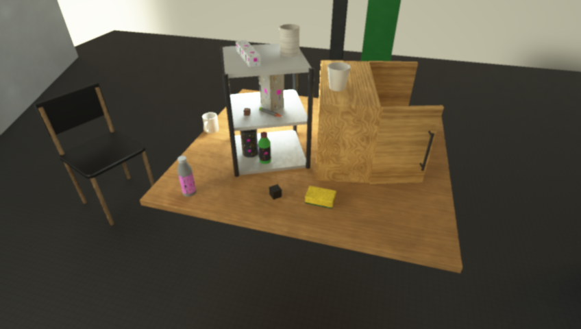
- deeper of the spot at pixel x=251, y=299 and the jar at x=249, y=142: the spot at pixel x=251, y=299
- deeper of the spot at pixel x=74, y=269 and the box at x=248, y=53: the spot at pixel x=74, y=269
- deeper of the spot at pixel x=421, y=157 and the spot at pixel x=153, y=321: the spot at pixel x=153, y=321
